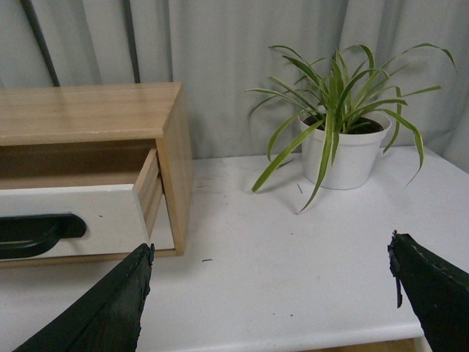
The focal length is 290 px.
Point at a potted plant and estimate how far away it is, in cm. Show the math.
Position in the image: (341, 106)
Edges: (351, 46), (353, 187)
Size in pixels = √((353 - 351)² + (187 - 46)²) = 141 px
True size ≈ 29.2 cm
Distance = focal length × true size / size in pixels = 290 × 29.2 / 141 = 60.1 cm
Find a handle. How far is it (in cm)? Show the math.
Position in the image: (28, 236)
Edges: (41, 215), (43, 252)
Size in pixels = √((43 - 41)² + (252 - 215)²) = 37 px
True size ≈ 3.4 cm
Distance = focal length × true size / size in pixels = 290 × 3.4 / 37 = 26.6 cm
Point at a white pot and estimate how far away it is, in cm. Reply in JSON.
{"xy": [357, 149], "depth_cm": 54.8}
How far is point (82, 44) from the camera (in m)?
0.559
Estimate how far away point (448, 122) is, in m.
0.714
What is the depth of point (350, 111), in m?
0.587
